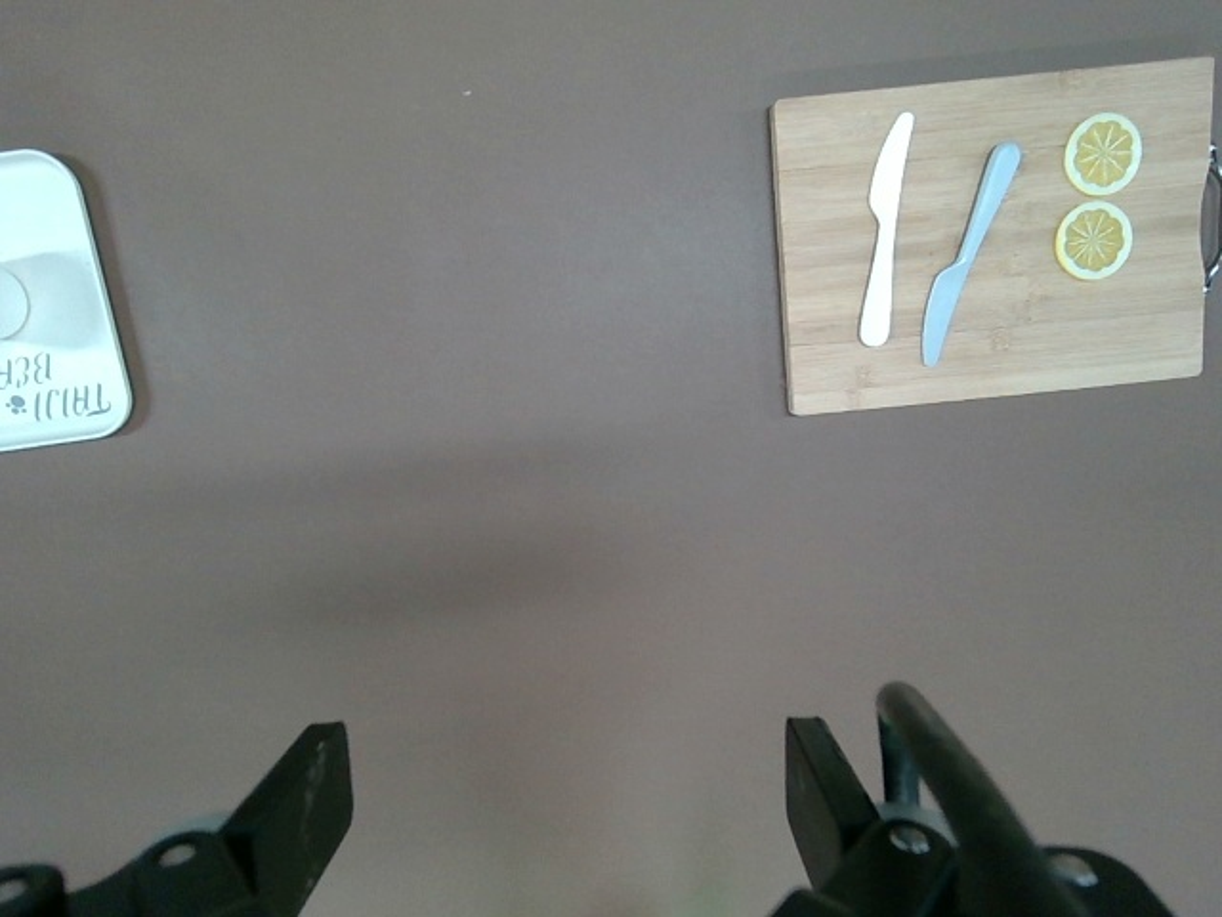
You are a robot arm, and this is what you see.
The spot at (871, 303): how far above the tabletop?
~1.6 centimetres
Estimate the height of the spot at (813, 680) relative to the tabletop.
~0.0 centimetres
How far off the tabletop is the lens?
~59.7 centimetres
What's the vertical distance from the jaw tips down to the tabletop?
~44.5 centimetres
